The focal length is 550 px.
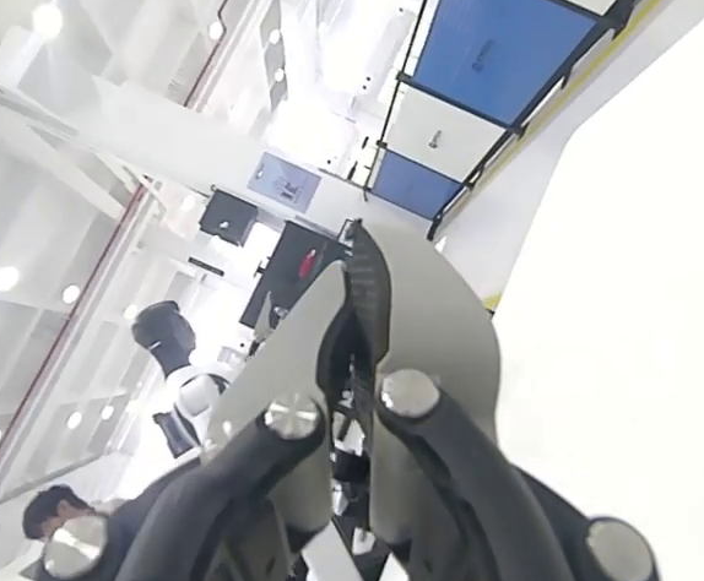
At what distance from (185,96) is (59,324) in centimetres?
252.3

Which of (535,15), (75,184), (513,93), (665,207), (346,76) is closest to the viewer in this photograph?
(665,207)

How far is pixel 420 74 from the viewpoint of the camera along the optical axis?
331.0 cm

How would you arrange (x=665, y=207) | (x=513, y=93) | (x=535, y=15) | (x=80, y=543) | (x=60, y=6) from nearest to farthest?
(x=80, y=543) < (x=665, y=207) < (x=535, y=15) < (x=513, y=93) < (x=60, y=6)

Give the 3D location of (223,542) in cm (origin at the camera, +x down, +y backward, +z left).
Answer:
(3.2, -7.4, 1.6)

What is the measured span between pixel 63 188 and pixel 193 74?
1611mm

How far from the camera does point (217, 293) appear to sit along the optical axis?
17.501 ft

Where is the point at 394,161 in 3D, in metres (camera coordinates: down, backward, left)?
(-1.066, -4.407, -0.360)

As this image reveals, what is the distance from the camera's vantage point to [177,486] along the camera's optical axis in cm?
7.9

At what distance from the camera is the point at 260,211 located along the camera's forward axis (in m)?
4.184

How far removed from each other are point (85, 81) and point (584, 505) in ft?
14.849

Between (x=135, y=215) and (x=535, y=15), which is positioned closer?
(x=535, y=15)

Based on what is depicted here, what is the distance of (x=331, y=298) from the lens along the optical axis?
12.0 cm

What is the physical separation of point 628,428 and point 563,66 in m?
2.864

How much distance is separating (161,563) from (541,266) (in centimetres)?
61.0

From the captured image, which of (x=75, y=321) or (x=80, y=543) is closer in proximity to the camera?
(x=80, y=543)

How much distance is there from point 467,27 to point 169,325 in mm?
2137

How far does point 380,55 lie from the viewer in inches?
227.08

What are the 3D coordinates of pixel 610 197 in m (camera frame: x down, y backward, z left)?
(-0.090, -0.504, -0.250)

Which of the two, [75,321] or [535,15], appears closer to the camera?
[535,15]

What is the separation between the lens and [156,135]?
4065 mm

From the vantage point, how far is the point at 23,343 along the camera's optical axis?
5.129 metres

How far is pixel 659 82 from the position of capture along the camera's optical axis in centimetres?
48.7
